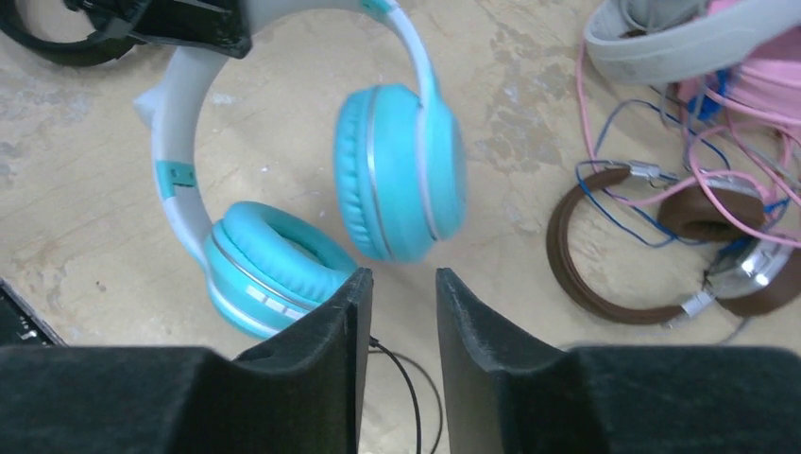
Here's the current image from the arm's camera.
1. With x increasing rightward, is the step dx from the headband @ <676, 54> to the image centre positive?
no
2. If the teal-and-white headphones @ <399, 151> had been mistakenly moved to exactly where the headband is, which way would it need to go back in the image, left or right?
left
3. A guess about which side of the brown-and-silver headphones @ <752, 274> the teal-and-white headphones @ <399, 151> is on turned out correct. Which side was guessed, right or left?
left
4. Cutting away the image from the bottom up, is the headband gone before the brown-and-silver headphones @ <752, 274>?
no
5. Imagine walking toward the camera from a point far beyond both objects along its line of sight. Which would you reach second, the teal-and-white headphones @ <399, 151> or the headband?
the teal-and-white headphones
